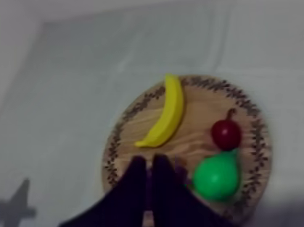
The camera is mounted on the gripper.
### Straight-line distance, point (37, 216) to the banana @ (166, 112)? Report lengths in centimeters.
37.8

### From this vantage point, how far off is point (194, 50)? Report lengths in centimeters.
56.9

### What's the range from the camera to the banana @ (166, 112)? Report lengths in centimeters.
48.6

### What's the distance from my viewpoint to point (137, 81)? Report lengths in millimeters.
603

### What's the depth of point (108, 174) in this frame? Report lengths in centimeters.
52.1

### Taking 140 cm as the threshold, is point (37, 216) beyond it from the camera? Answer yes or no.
no

